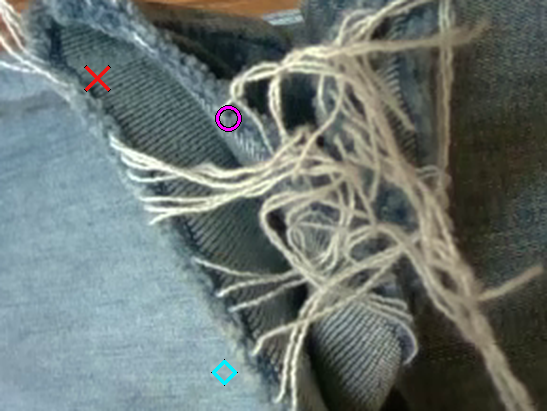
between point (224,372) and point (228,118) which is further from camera Point (224,372), I'd say.
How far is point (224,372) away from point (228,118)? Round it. Roughly 21cm in a straight line.
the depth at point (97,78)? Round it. Somewhere near 10cm.
